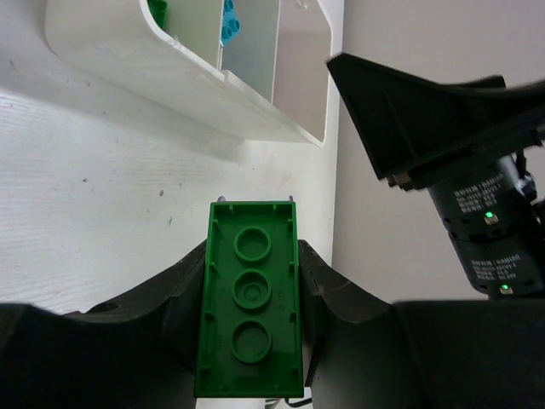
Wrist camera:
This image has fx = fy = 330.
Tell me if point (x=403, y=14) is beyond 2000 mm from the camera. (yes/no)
No.
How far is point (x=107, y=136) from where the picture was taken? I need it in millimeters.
That's 231 mm.
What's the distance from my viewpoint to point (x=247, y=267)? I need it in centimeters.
It's about 12 cm away.
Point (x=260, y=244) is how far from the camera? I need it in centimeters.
The depth is 13 cm.
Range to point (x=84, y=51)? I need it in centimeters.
18 cm, roughly.
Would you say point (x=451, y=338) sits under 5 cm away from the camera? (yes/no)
Yes.
